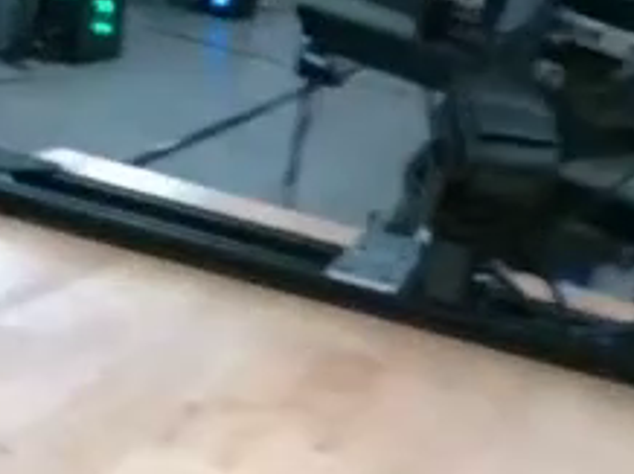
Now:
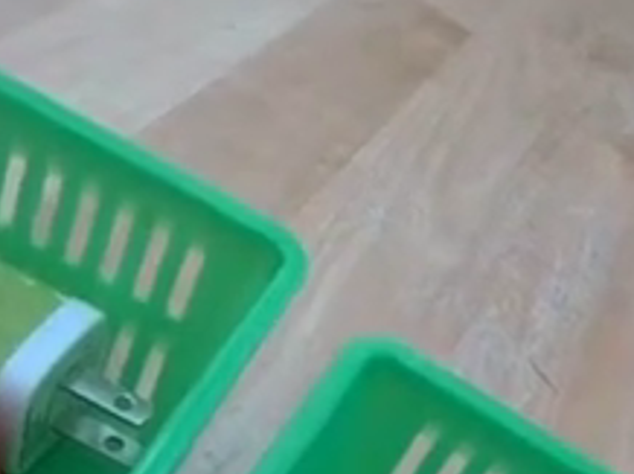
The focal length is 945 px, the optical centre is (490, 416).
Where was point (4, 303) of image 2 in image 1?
out of view
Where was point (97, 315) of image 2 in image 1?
out of view
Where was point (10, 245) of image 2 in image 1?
out of view
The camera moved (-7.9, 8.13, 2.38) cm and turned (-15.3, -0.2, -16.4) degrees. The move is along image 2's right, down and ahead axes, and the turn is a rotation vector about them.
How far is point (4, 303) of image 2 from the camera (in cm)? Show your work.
In image 1: out of view, so can't triangulate
Depth by eye ≈ 16.5 cm
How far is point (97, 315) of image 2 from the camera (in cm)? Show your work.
In image 1: out of view, so can't triangulate
Depth by eye ≈ 17.3 cm
